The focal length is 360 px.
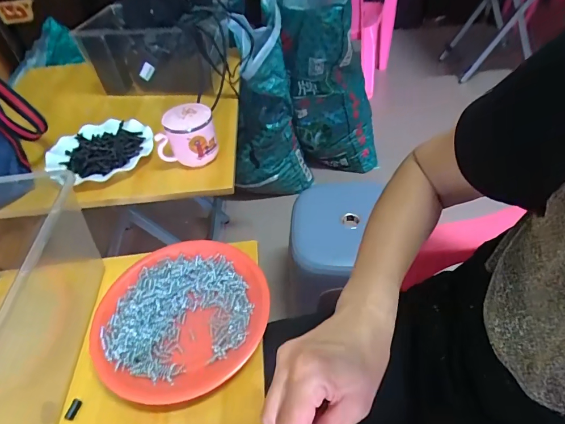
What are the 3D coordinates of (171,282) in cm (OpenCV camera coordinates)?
(-13.7, 8.6, 44.6)

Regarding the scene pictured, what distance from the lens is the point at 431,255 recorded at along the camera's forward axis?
0.481 meters

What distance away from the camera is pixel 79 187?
0.585 meters

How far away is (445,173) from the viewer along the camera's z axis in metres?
0.382

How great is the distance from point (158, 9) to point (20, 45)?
2.122ft

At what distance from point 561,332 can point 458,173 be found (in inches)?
6.96

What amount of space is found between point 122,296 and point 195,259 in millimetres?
95

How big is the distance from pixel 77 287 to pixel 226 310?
8.18 inches

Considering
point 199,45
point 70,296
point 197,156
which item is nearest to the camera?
point 70,296

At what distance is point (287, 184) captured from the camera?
1.270 meters

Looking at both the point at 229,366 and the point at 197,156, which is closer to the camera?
the point at 229,366

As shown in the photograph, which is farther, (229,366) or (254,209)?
(254,209)

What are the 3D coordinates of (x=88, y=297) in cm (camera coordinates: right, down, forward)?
(-25.6, 11.3, 47.8)

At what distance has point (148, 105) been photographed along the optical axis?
86.3 cm

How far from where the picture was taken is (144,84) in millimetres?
882

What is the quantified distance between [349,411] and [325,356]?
4.5cm

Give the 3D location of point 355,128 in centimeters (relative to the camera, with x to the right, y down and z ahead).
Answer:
(26.0, -29.4, 128.3)

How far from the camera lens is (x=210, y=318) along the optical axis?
421mm

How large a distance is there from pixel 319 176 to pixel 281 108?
36.5cm

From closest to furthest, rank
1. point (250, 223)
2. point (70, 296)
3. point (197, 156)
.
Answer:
point (70, 296)
point (197, 156)
point (250, 223)

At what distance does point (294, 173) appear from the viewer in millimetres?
1266

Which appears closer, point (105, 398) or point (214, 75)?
point (105, 398)

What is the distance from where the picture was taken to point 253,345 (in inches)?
14.98
